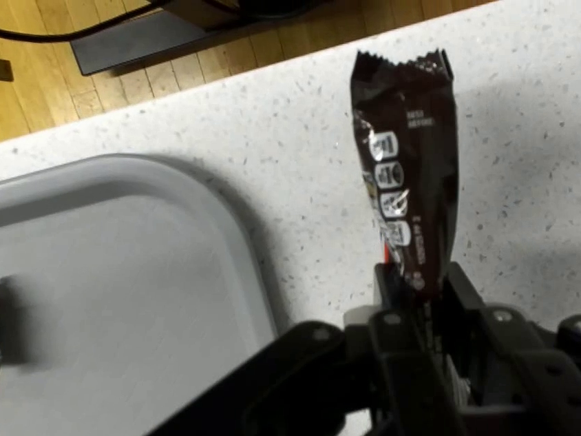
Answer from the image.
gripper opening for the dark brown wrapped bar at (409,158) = 2.3 cm
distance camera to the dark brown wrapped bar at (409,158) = 13.2 cm
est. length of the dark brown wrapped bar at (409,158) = 7.2 cm
